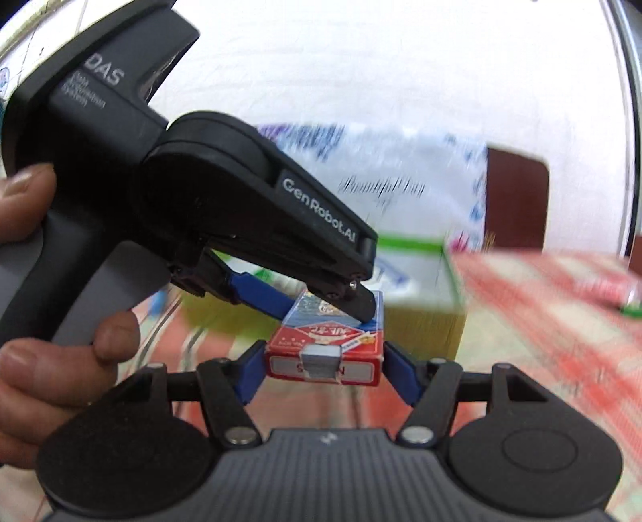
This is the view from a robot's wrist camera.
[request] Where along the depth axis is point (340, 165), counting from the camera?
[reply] approximately 52.9 centimetres
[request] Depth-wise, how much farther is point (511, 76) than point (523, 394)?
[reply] approximately 42.4 centimetres
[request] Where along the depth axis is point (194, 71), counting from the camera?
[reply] approximately 45.8 centimetres
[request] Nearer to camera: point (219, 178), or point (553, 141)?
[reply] point (219, 178)
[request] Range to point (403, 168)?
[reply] approximately 53.9 centimetres
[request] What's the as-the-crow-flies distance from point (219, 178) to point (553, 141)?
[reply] approximately 83.9 centimetres
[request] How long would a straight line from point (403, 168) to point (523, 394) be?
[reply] approximately 53.6 centimetres
